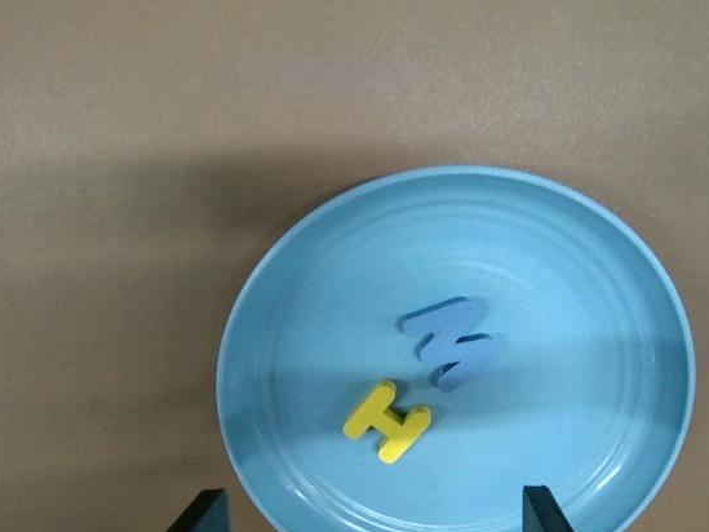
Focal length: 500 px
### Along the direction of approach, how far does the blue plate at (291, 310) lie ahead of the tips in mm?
53

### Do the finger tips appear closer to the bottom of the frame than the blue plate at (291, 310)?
yes

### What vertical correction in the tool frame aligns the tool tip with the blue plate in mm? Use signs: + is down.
-55

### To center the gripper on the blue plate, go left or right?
left

